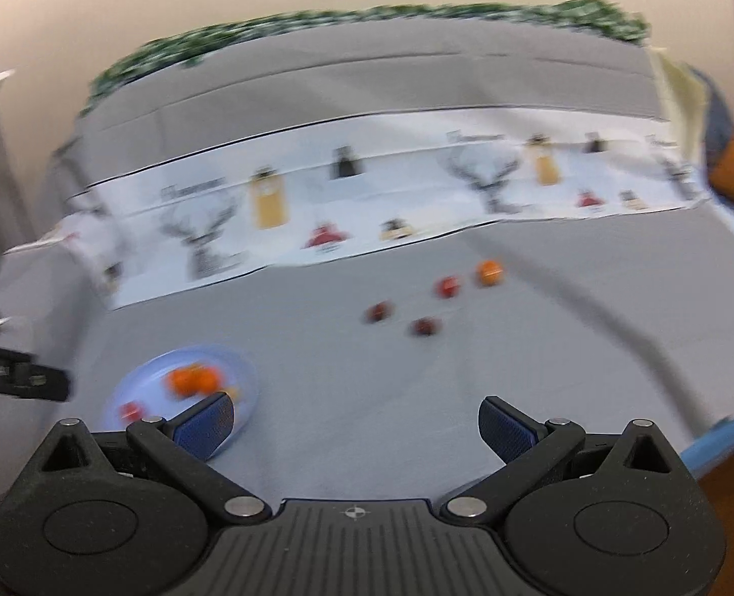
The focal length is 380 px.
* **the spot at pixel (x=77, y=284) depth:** 52.4 centimeters
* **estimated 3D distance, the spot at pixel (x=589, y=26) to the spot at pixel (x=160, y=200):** 118.5 centimeters
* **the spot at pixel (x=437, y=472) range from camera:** 31.9 centimeters
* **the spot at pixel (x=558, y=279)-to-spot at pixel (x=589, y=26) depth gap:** 17.3 centimeters
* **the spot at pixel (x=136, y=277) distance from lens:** 68.5 centimeters
